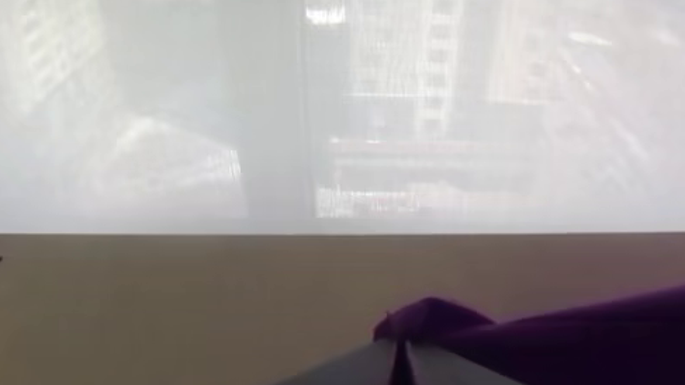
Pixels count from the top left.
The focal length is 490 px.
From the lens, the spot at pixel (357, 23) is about 451 millimetres away.
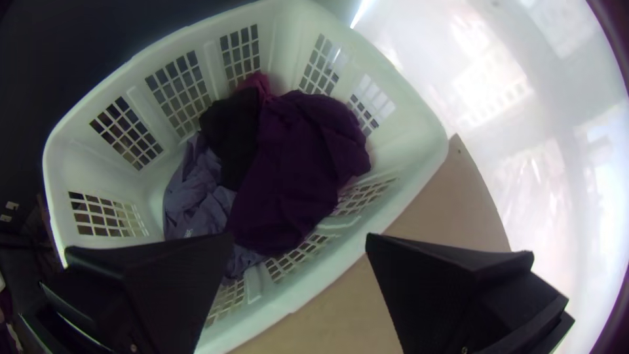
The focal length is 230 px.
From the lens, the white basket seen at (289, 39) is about 399 millimetres away.
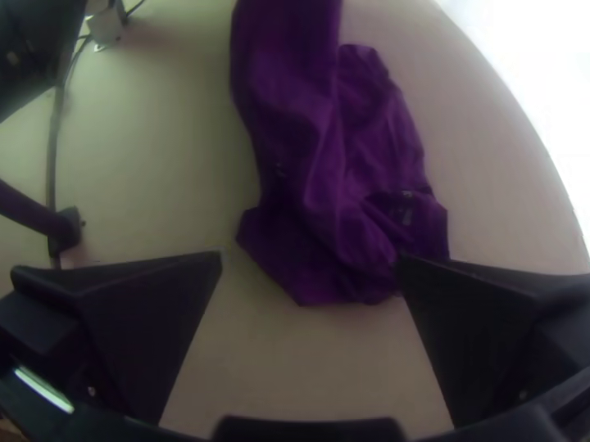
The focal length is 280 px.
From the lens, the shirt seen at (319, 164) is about 214 millimetres away.
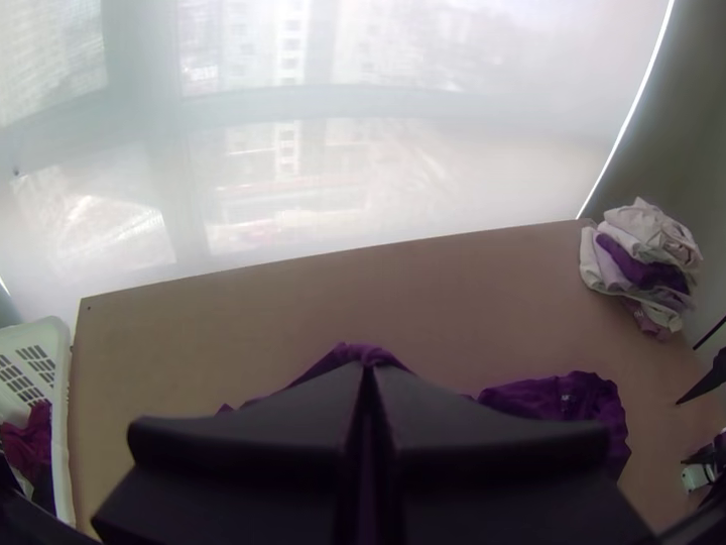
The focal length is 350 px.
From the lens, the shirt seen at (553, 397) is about 431 millimetres away.
